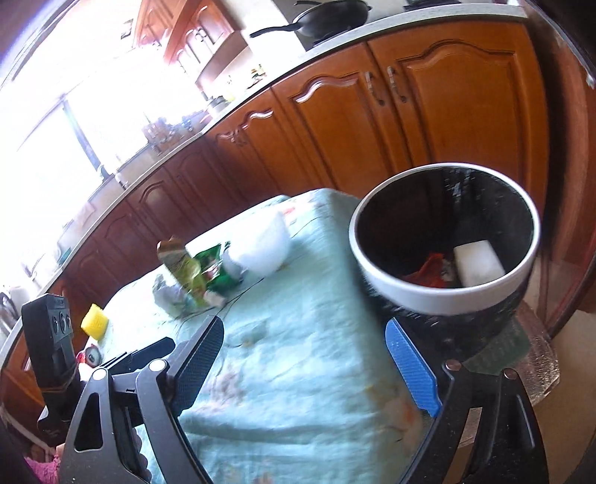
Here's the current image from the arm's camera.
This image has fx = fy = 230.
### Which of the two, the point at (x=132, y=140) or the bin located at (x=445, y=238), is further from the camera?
the point at (x=132, y=140)

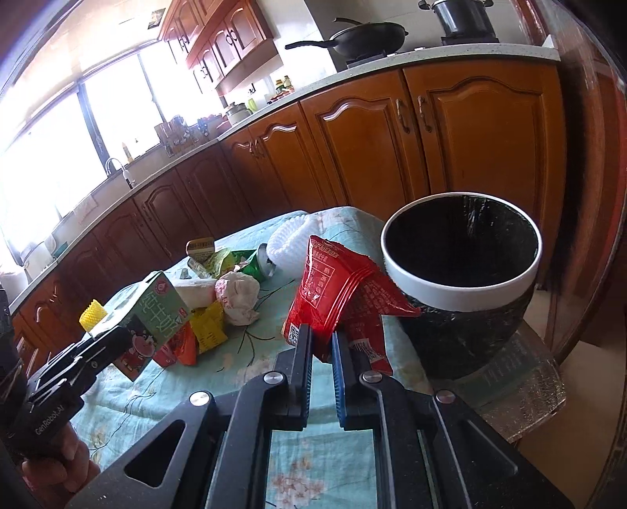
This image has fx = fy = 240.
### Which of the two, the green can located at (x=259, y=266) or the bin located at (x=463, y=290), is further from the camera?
the green can

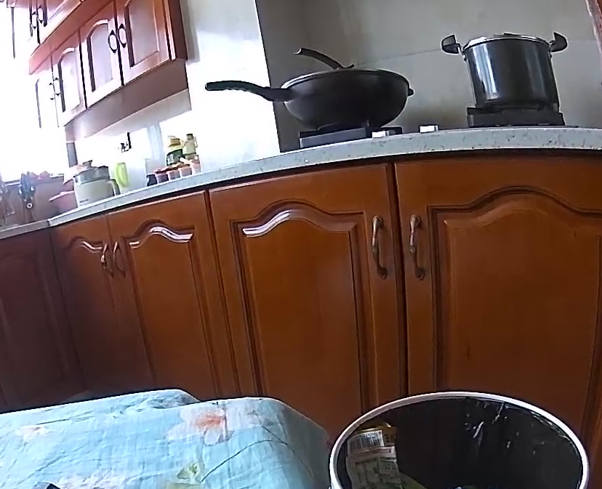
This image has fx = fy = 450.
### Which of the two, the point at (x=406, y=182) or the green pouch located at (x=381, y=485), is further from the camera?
the point at (x=406, y=182)

